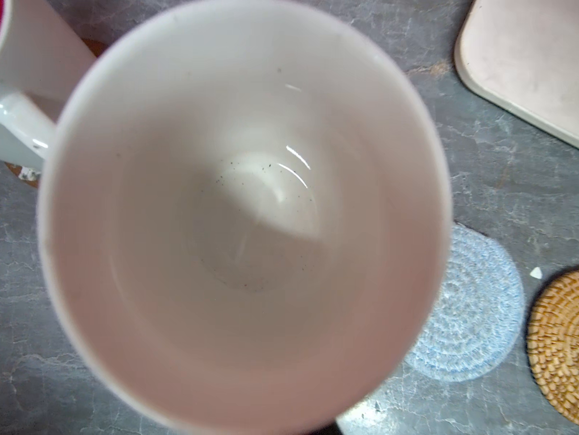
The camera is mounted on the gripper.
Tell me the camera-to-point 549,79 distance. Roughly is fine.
~22 centimetres
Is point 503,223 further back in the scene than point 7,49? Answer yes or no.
yes
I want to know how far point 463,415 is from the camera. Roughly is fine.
~19 centimetres
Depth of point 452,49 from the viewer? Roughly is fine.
~21 centimetres
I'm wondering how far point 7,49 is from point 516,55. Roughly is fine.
~33 centimetres
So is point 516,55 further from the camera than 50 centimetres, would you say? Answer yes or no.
no
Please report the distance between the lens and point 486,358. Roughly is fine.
~19 centimetres
